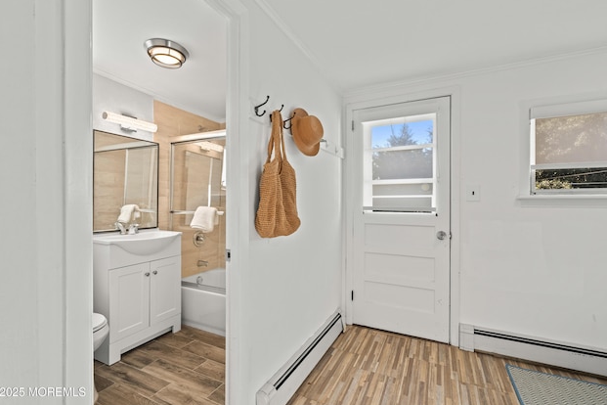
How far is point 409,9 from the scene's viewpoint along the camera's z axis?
156 cm

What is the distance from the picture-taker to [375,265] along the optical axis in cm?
266

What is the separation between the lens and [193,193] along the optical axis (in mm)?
3006

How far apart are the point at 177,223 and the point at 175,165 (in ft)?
1.91

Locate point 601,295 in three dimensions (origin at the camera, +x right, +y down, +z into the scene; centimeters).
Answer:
(199, 62, 198)

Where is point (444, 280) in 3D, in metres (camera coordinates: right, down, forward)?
(1.14, 0.63, 2.40)

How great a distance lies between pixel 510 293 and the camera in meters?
2.21

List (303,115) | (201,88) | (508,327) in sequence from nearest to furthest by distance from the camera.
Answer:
1. (303,115)
2. (508,327)
3. (201,88)

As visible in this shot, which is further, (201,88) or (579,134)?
(201,88)

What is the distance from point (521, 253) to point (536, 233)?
177 mm

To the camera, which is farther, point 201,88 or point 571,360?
point 201,88

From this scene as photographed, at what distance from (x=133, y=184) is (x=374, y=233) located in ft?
7.18

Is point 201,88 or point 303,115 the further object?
point 201,88

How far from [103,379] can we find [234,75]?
2.03 metres

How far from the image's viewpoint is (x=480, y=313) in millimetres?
2291

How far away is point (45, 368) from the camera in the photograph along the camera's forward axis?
691mm

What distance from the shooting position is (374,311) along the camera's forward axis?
2663 mm

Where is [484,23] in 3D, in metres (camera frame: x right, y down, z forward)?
(1.04, -1.02, 1.69)

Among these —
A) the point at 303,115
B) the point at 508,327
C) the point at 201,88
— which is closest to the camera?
the point at 303,115

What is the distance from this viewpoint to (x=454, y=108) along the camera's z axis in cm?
234

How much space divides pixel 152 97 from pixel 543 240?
3419 mm

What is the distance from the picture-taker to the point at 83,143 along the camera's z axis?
2.50 ft

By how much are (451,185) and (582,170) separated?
0.80m
